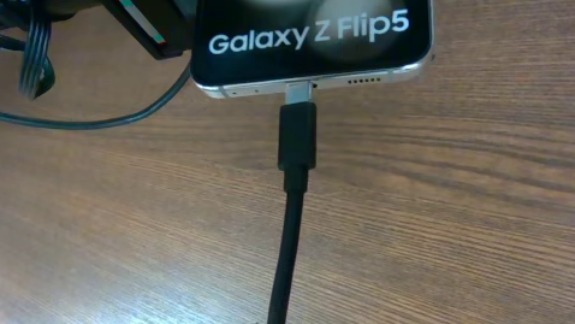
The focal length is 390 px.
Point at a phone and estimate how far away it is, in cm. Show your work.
Pixel: (336, 36)
Edges: (195, 42), (433, 42)
Size in the image = 433 - 195 = 238 px
Physical size ≈ 7.0 cm
Depth = focal length × physical size / size in the image = 390 × 7.0 / 238 = 11.5 cm
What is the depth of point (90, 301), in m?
0.351
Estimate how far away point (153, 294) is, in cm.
30.9
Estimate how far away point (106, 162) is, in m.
0.376
